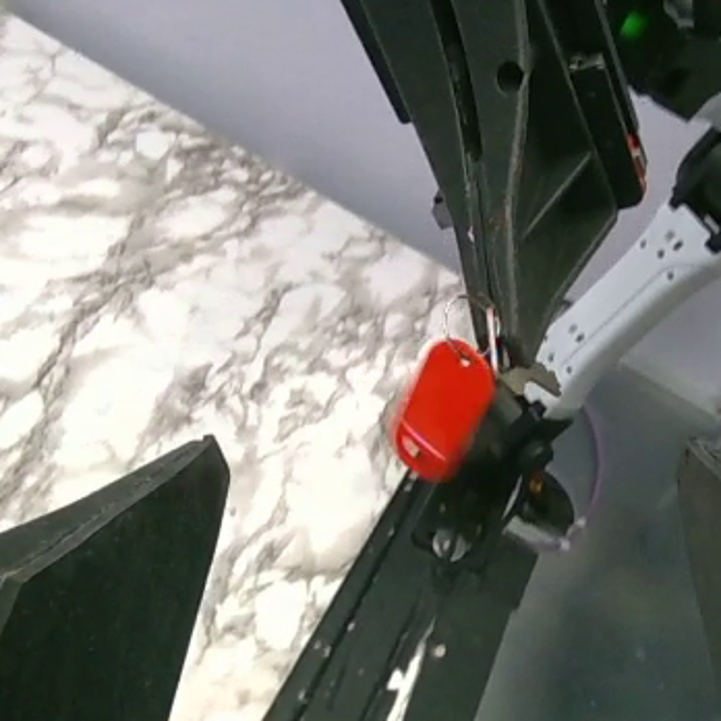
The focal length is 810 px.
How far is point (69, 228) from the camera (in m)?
0.79
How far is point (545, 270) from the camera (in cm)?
24.4
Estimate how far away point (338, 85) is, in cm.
92.3
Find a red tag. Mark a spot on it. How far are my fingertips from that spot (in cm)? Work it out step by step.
Where the fingertips would meet: at (449, 462), depth ≈ 14.9 cm
Red tag: at (452, 392), depth ≈ 22.3 cm
Ahead = object depth − fingertip depth = 22.3 − 14.9 = 7.4 cm
Right of the fingertips ≈ -0.2 cm
Down from the fingertips ≈ -1.0 cm
Distance = √(ahead² + right² + down²) = √(7.4² + (-0.2)² + (-1.0)²) = 7.5 cm
